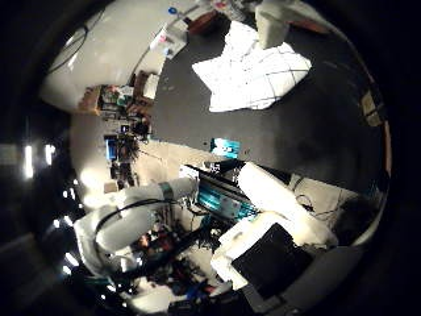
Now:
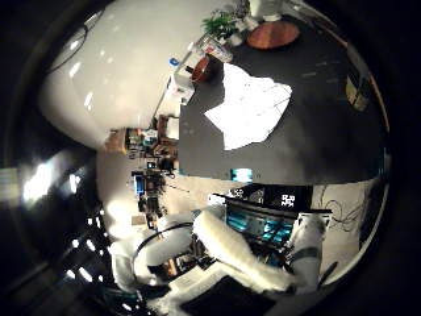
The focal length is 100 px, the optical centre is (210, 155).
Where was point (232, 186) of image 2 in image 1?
[207, 159]
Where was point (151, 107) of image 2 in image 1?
[133, 61]
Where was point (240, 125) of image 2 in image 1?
[235, 84]
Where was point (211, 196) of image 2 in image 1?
[183, 168]
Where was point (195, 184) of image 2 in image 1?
[168, 153]
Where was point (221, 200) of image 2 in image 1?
[194, 173]
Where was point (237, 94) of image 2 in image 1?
[240, 49]
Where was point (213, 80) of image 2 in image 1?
[211, 36]
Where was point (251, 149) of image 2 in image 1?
[243, 116]
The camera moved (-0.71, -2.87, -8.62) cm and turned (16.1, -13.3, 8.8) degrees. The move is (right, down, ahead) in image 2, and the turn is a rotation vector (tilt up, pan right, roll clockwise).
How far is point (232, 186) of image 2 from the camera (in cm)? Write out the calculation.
In image 1: (207, 159)
Lens distortion: small
With the camera's turn undone = (207, 159) rotated by (-16.1, 13.3, -8.8) degrees = (234, 187)
Shift in x = 234 - 232 = 2 px, too small to triangulate
Depth ≈ 131.2 cm
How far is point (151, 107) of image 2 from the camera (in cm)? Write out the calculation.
In image 1: (133, 61)
Lens distortion: too large to triangulate
Depth ≈ 123.7 cm
